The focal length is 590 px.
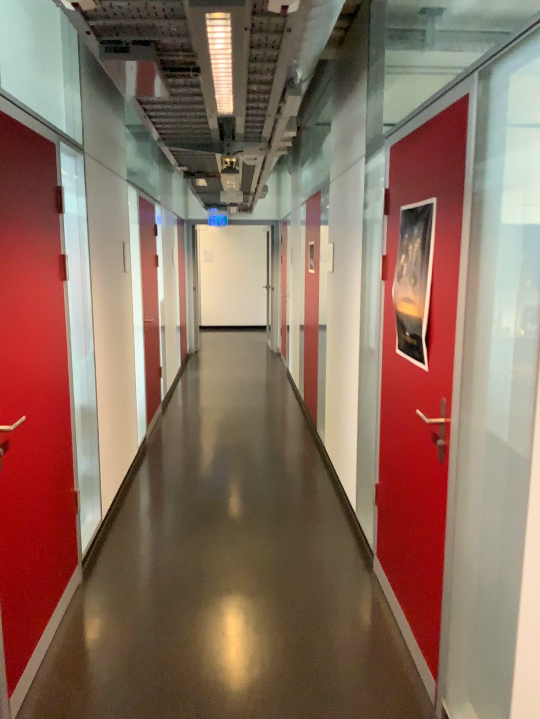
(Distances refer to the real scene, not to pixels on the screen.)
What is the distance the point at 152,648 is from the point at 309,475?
6.70 feet

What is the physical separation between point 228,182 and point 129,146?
981 millimetres

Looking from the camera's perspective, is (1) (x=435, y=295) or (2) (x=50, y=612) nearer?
(1) (x=435, y=295)

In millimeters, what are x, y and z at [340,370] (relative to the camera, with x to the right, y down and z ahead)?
(473, 127, 3916)

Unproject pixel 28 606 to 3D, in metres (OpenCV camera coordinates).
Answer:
(-0.91, 0.96, 2.23)

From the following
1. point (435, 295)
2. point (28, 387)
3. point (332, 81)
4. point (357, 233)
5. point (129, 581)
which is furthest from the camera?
point (332, 81)

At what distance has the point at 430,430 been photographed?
6.93ft

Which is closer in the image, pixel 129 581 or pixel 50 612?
pixel 50 612

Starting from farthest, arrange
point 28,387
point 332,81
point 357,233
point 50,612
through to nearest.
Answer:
1. point 332,81
2. point 357,233
3. point 50,612
4. point 28,387

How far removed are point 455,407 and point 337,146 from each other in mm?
2508

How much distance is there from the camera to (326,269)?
4.53 metres

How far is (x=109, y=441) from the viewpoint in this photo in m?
3.68

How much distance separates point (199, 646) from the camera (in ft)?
8.07

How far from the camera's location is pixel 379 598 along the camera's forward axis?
2.78 m

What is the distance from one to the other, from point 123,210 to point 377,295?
6.40 ft

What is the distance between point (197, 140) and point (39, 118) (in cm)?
143

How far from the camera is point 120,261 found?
395cm

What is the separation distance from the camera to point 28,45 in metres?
2.65

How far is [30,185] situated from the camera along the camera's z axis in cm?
225

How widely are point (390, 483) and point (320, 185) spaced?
2911 mm

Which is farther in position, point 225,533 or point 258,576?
point 225,533

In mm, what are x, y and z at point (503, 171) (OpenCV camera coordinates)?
(681, -524, 1719)

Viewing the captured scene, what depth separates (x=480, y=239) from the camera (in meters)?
1.86
